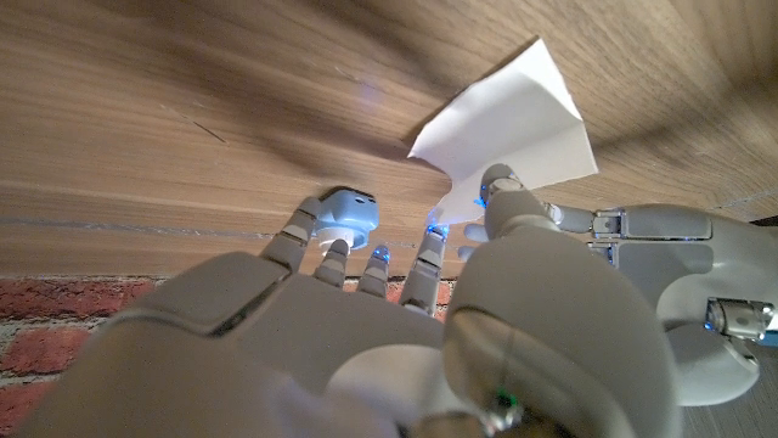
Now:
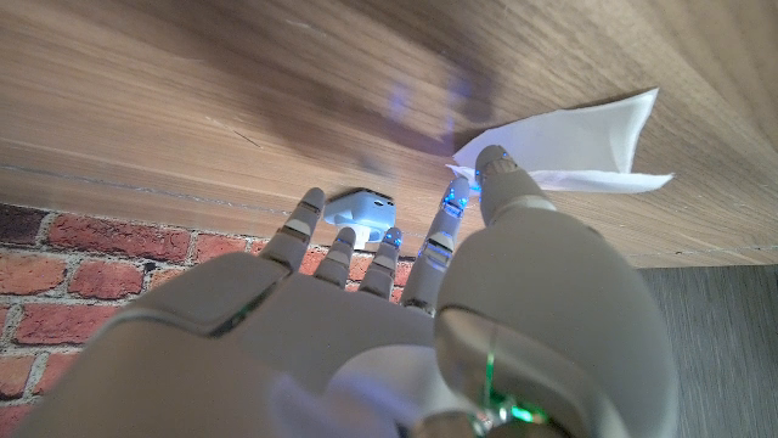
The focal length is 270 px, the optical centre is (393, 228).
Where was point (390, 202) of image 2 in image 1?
[372, 200]
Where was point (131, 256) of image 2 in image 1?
[83, 316]
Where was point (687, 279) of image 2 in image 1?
hidden
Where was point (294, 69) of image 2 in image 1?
[256, 22]
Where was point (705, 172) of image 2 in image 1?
[668, 115]
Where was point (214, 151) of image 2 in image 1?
[173, 156]
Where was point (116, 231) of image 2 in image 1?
[64, 291]
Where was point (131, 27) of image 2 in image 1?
out of view
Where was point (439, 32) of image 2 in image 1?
out of view
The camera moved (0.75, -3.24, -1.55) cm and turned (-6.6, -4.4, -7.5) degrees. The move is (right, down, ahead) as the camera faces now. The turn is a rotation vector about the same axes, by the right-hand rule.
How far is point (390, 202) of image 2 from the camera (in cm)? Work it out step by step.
Same point in image 1: (372, 200)
Lens distortion: small
Corrected for the turn = (372, 200) rotated by (6.6, 4.4, 7.5) degrees = (398, 167)
Parallax in y = 167 - 202 = -35 px
Pixels from centre = 167 - 228 = -61 px
Depth = (focal length * move down - pixels from centre * move ahead) / parallax = (270 * (-3.24) - (-61) * (-1.55)) / (-35) = (-874.8 - 94.55) / (-35) = -969.35 / (-35) = 27.7 cm
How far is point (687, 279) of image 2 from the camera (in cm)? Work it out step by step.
Same point in image 1: hidden, so can't triangulate
Depth by eye ≈ 121.6 cm
